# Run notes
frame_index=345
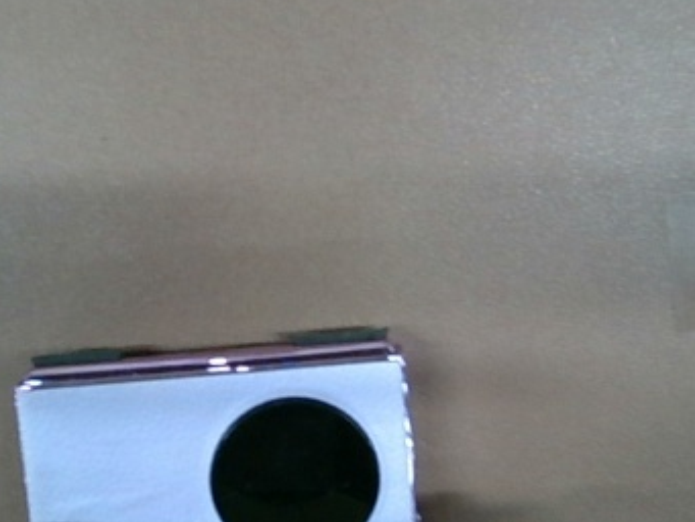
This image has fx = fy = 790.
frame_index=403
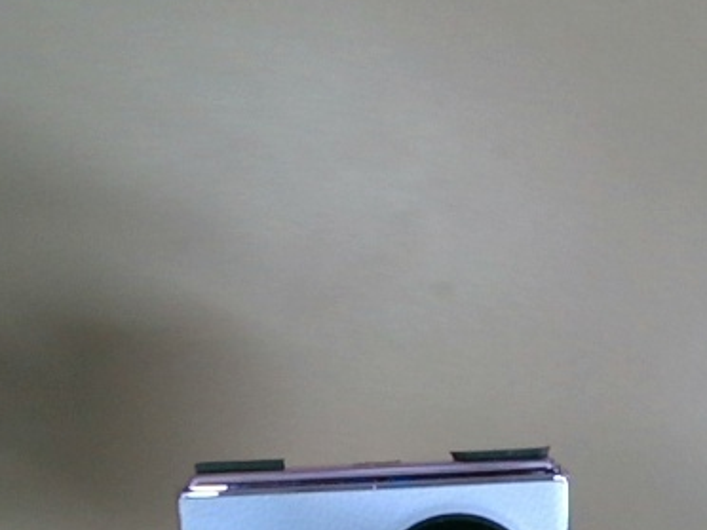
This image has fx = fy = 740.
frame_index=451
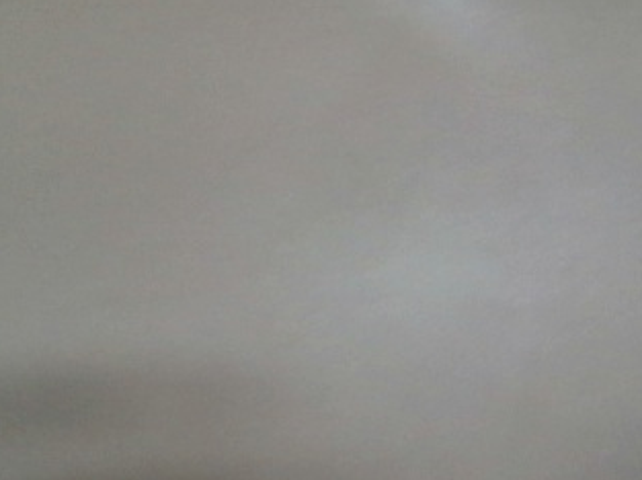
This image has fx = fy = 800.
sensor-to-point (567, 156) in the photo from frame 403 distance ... 33.9 cm
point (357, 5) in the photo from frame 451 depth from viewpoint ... 45.3 cm
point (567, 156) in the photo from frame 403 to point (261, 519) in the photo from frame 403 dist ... 25.4 cm
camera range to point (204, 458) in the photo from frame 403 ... 31.2 cm
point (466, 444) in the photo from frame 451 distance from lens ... 44.1 cm
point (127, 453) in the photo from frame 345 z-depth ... 14.9 cm
